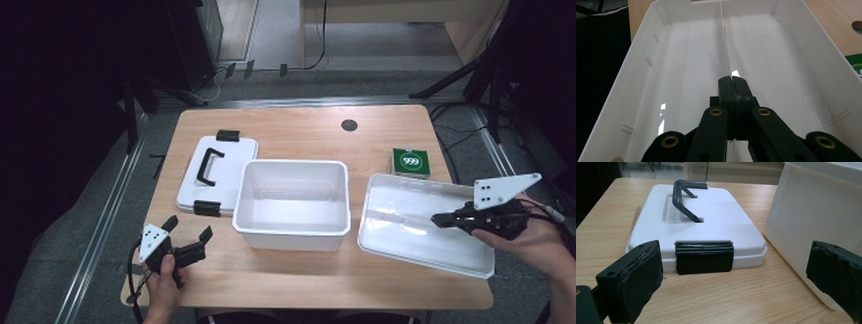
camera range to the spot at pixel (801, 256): 18cm.
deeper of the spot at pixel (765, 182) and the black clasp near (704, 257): The spot at pixel (765, 182).
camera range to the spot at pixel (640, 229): 18cm.
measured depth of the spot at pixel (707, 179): 148cm.
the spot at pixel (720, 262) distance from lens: 17cm.
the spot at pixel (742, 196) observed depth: 42cm.
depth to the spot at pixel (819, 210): 16cm.
